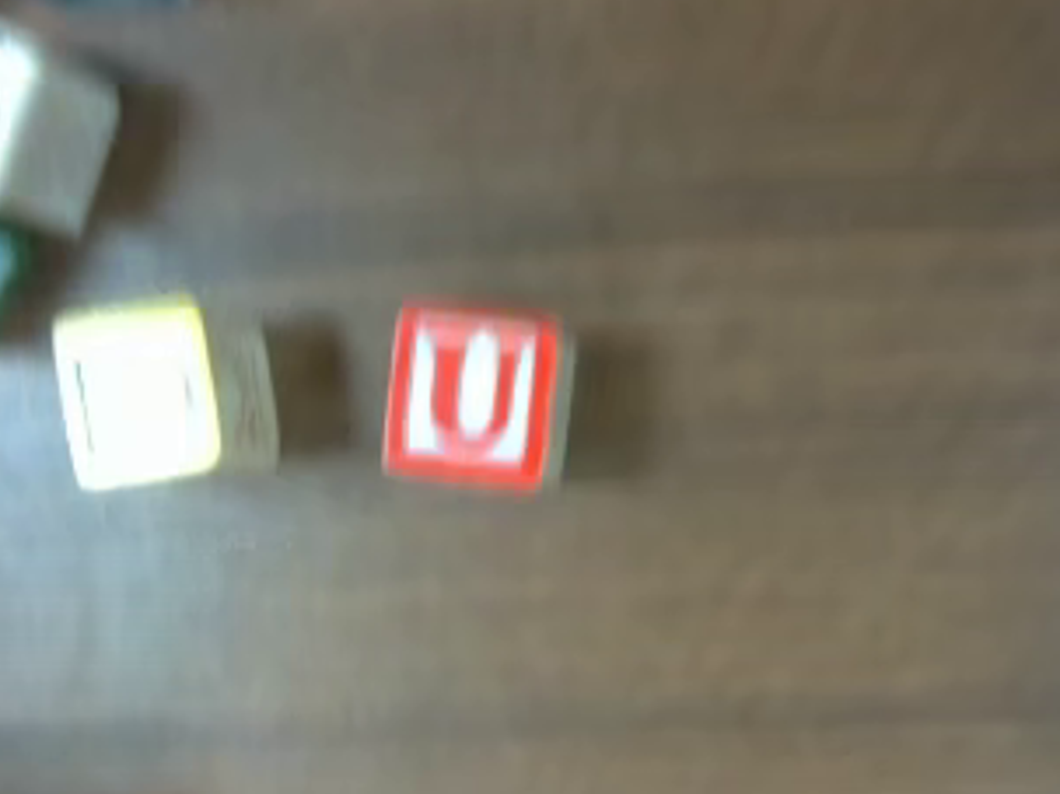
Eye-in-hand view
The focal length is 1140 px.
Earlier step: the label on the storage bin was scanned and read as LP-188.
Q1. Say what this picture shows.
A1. It shows a blurry view from above of a few toy blocks, one marked with a red letter U, on a brown wood-grain surface.

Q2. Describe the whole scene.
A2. A red-bordered block with the letter U sits on a brown wood-grain surface, with a yellow-edged block to its left whose top is washed out by glare. Part of a pale block and something green show at the left edge. The right side of the surface is empty, and the image is rather blurry.

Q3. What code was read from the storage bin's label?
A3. LP-188

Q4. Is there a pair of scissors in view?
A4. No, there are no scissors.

Q5. Width across the yellowish cube at pixel (162, 397), please. Answer in a sentence.
A5. It's about 3.9 centimeters across.

